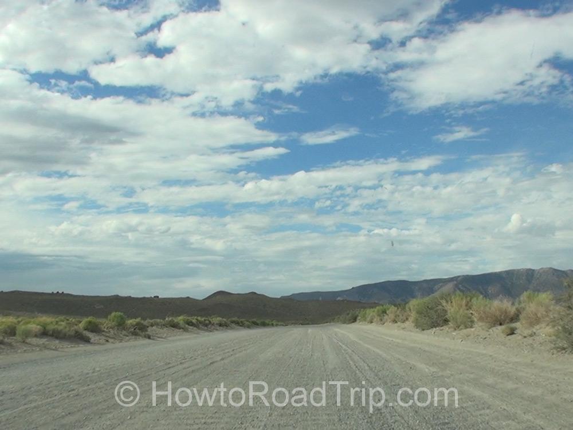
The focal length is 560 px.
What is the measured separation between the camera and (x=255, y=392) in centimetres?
1002

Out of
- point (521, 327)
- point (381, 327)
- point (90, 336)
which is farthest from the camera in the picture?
point (381, 327)

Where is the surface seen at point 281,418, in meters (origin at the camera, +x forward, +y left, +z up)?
(7.85, 0.08, -2.88)

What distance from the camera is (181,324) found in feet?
153

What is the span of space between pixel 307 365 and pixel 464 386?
4934 millimetres

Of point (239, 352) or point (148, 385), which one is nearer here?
point (148, 385)

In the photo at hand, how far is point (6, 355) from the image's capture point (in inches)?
759

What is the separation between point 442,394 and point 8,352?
55.1ft

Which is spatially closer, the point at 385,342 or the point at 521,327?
the point at 521,327

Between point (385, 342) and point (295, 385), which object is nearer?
point (295, 385)

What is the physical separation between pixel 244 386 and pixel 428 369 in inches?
187

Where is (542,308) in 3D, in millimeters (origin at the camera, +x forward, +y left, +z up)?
(17547, -8097, -2958)

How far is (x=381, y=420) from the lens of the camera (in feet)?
25.0

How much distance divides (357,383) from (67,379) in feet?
20.3

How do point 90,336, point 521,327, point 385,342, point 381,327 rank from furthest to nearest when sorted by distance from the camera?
point 381,327 > point 90,336 > point 385,342 > point 521,327

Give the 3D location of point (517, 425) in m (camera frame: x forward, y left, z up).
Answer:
(7.23, -3.01, -2.73)

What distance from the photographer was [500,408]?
8.21 meters

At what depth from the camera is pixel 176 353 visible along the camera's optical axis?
18562mm

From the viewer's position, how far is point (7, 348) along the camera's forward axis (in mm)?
21266

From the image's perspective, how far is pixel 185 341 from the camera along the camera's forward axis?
2756 centimetres

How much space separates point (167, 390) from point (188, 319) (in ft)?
142

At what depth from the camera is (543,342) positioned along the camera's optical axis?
1551 cm

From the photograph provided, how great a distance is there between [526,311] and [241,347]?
33.8 ft
